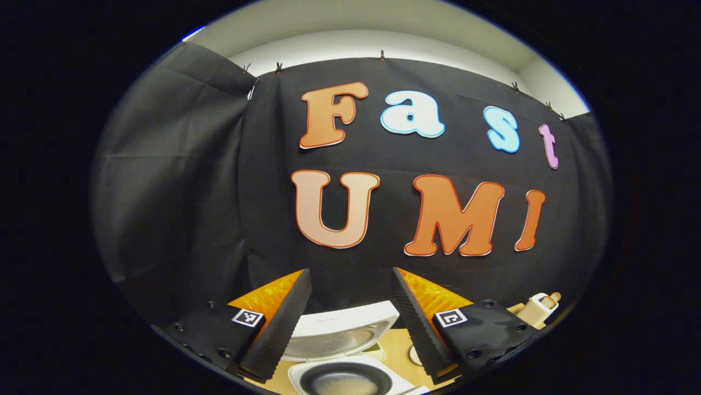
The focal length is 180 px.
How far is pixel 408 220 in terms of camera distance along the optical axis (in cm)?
57.0

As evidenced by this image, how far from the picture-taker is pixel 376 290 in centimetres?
59.8

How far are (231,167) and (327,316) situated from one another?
2.423 feet

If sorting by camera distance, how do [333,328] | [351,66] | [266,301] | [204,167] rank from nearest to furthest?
[266,301]
[333,328]
[204,167]
[351,66]

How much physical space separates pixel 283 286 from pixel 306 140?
64.3 centimetres

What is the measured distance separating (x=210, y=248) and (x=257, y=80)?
100.1 centimetres

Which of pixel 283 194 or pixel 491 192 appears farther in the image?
pixel 283 194

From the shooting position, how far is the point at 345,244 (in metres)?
0.62

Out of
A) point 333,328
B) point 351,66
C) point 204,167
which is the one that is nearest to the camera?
point 333,328

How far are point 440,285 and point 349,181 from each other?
57.1 centimetres

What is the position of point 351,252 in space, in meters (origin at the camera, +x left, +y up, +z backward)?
(0.000, -0.222, -0.619)

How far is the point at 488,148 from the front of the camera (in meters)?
0.50

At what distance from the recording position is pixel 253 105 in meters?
0.67

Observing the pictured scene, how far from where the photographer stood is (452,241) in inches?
20.93

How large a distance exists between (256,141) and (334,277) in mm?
747

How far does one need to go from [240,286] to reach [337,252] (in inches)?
20.38

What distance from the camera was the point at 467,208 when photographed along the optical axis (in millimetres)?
520

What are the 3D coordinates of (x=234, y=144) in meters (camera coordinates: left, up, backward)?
(0.530, 0.283, -0.631)

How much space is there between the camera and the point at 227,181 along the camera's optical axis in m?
0.61

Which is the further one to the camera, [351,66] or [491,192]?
[351,66]

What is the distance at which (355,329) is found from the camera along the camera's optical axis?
176 mm

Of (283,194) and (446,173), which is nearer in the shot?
(446,173)

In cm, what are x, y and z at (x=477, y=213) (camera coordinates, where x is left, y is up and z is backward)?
(-45.5, -5.8, -51.0)
